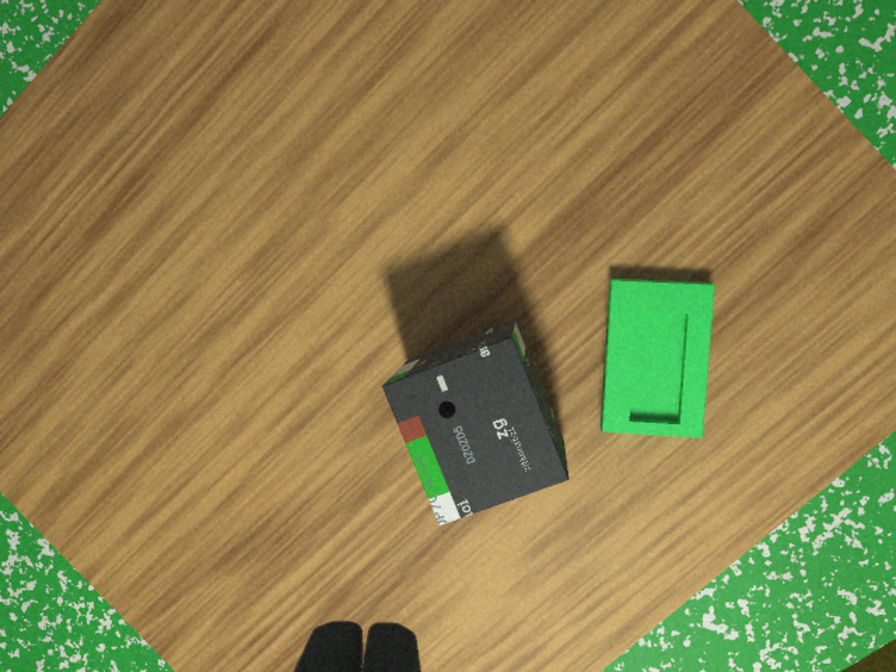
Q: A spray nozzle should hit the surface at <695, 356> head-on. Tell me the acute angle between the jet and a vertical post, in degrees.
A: 0 degrees
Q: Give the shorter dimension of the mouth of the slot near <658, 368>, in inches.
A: 0.9 in
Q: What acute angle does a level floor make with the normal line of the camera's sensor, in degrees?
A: 80 degrees
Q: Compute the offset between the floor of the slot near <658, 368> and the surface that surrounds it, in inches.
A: 0.2 in
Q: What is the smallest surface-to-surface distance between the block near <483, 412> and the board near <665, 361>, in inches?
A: 0.7 in
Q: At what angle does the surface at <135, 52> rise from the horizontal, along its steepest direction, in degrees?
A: 0 degrees
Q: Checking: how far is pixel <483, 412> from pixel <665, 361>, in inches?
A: 3.9 in
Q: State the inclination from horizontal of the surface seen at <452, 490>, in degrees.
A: 0 degrees
